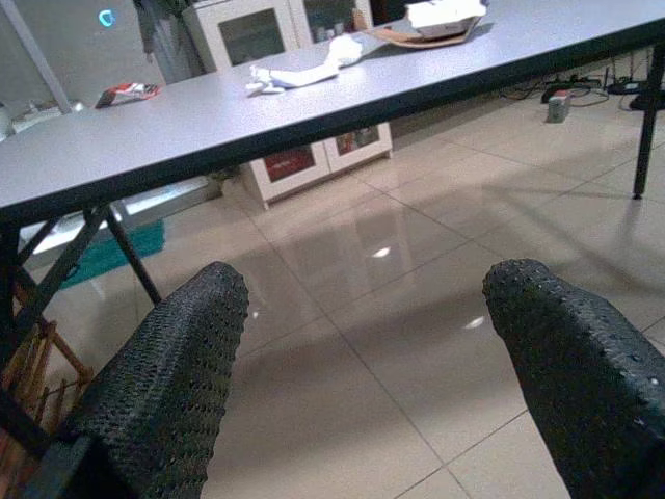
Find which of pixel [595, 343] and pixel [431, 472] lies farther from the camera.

pixel [431, 472]

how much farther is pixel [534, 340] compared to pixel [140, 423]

roughly 25 mm

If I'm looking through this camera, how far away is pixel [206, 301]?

roughly 80 mm

